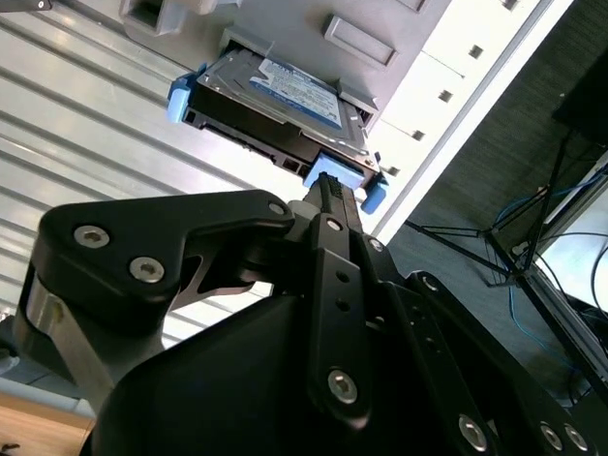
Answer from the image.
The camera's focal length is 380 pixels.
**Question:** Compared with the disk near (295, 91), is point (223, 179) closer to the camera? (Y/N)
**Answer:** N.

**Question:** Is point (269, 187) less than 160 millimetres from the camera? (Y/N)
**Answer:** N.

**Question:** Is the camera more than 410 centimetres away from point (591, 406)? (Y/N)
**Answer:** N.

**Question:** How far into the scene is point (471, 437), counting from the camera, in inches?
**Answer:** About 2.5 inches.

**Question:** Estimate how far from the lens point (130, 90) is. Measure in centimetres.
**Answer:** About 32.7 centimetres.

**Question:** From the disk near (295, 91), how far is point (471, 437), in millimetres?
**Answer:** About 214 millimetres.

